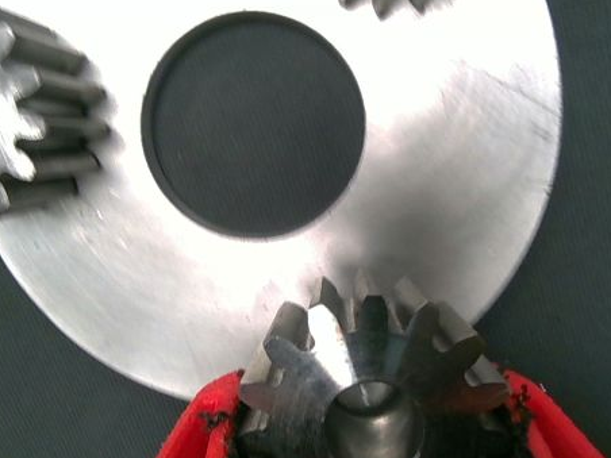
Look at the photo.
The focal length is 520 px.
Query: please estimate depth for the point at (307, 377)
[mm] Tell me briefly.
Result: Looking through the camera, the point at (307, 377) is about 74 mm away.
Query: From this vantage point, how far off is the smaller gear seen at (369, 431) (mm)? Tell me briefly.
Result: The camera sees the smaller gear seen at (369, 431) at a depth of 81 mm.
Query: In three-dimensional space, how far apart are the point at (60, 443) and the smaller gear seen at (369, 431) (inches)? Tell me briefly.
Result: From the point at (60, 443) to the smaller gear seen at (369, 431) it is 4.1 in.
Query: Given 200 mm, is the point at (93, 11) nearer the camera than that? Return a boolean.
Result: true
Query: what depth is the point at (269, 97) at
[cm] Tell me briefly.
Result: From the viewpoint of this photo, the point at (269, 97) is 12.3 cm away.
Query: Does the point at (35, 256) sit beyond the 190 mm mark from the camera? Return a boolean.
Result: false
